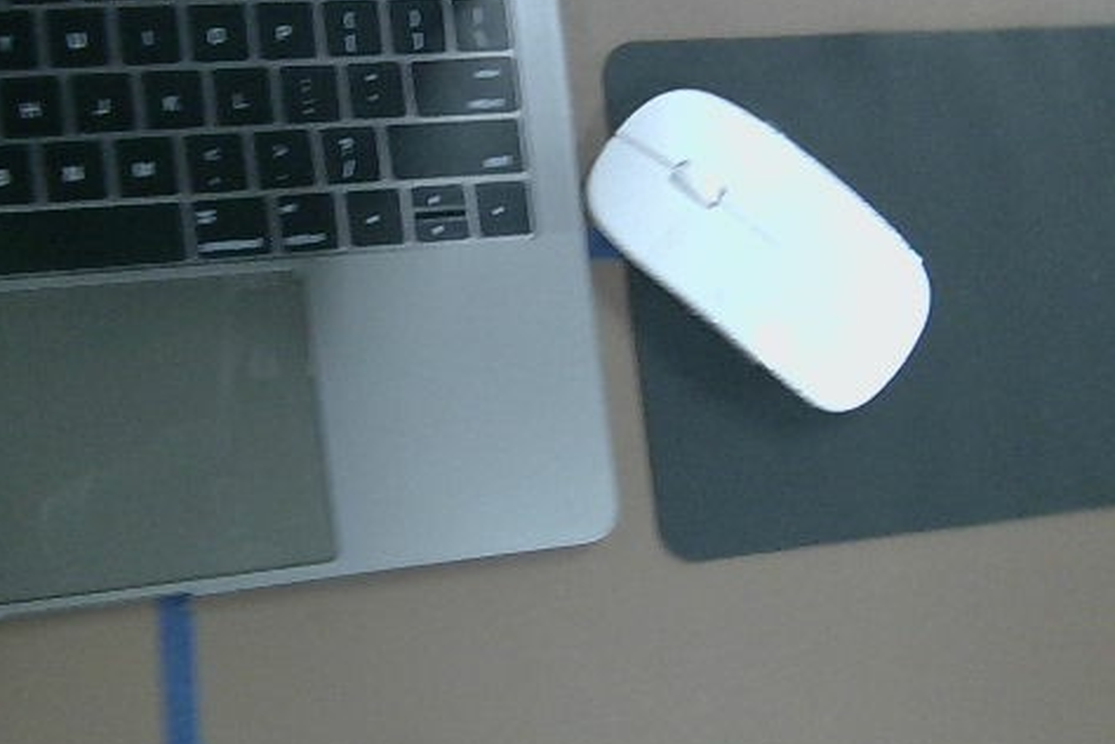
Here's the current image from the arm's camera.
Is the mouse wider than 4 centimeters across? Reply YES or NO.
YES
relative to the mouse, is the laptop left or right in the picture?
left
